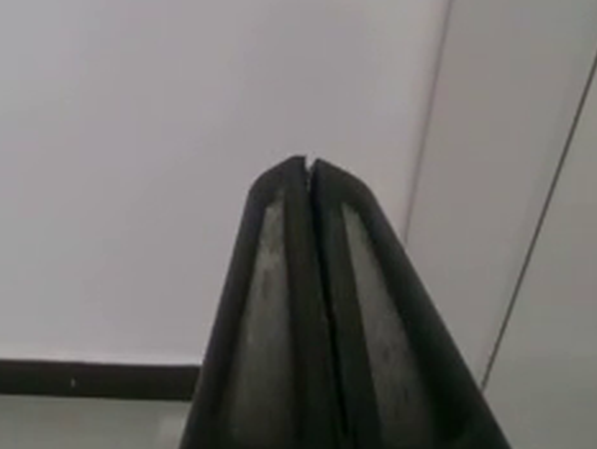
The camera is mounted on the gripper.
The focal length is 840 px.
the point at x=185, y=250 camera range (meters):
0.988
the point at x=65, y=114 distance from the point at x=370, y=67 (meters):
0.312
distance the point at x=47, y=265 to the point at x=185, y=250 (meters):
0.172
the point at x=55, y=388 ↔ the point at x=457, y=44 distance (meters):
0.747
